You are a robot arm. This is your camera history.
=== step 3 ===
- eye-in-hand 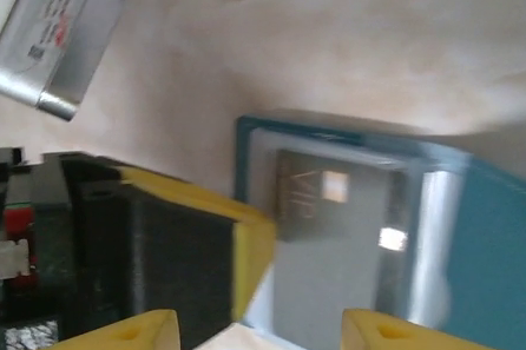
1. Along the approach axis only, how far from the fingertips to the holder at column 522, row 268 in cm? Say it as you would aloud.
Five centimetres.
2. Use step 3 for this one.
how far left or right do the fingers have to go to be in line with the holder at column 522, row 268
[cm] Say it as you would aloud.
Right nine centimetres.
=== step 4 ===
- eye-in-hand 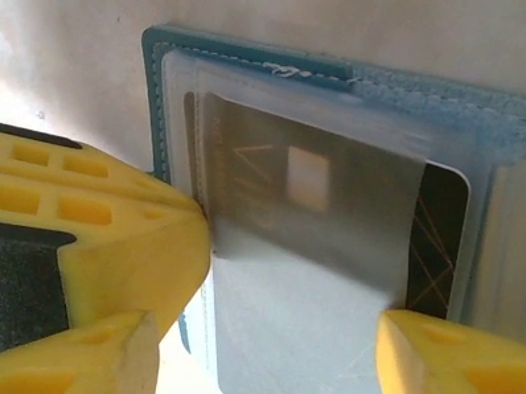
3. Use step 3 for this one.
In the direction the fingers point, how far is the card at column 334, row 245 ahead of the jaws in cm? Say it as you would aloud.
Eight centimetres.
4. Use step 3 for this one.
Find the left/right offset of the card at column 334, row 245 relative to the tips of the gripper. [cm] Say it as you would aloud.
Right three centimetres.
